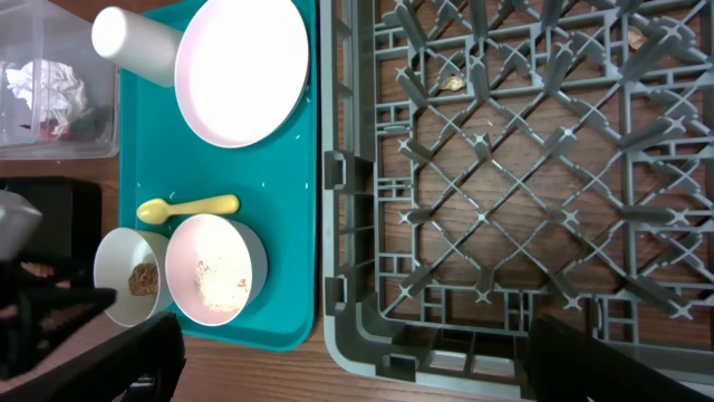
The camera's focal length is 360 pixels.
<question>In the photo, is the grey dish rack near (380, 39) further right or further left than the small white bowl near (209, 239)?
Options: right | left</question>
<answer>right</answer>
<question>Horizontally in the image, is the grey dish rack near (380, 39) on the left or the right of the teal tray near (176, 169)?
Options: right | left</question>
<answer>right</answer>
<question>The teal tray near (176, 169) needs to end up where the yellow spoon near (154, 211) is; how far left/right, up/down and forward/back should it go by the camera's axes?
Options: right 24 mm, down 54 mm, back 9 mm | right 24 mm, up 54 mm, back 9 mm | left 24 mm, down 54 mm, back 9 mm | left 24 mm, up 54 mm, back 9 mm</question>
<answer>left 24 mm, down 54 mm, back 9 mm</answer>
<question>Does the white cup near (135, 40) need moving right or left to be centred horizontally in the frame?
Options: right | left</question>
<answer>right</answer>
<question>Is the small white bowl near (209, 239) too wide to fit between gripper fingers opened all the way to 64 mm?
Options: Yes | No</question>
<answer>Yes</answer>
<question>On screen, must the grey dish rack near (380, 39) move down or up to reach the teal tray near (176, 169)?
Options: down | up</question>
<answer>down</answer>
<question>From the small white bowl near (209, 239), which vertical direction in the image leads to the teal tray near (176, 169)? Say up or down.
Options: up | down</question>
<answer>up</answer>
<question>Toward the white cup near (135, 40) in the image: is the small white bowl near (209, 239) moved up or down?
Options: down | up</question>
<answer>up</answer>
